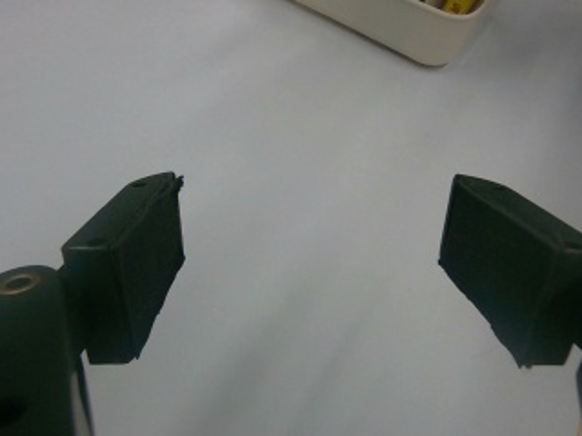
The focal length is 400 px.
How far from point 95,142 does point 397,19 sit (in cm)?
23.4

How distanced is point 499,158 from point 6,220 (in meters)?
0.313

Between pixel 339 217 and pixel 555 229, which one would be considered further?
pixel 339 217

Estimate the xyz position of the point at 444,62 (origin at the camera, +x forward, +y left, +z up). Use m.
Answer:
(0.315, -0.123, 0.125)

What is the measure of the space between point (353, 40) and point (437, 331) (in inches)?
9.66

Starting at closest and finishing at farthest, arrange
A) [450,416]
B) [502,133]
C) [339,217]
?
1. [450,416]
2. [339,217]
3. [502,133]

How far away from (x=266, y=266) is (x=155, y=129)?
123 mm

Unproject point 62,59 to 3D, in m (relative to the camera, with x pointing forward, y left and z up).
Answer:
(0.288, 0.170, 0.119)

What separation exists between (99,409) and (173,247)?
118 mm

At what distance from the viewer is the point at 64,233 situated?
0.214m

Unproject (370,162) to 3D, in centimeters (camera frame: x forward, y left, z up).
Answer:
(26.3, -5.3, 3.7)

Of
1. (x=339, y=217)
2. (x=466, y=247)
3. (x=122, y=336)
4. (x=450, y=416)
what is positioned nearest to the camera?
(x=122, y=336)

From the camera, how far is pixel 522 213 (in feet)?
0.280

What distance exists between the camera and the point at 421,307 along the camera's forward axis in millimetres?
211

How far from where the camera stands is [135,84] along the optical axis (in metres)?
0.282

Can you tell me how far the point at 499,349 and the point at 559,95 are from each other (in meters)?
0.233

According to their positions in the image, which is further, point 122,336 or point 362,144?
point 362,144

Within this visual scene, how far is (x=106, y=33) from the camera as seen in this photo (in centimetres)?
30.9

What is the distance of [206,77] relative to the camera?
0.293 m

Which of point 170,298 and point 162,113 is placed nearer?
point 170,298

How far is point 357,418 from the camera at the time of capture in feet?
0.588

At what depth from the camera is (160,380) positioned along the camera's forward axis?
0.179 metres

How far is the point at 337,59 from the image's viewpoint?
31.8cm
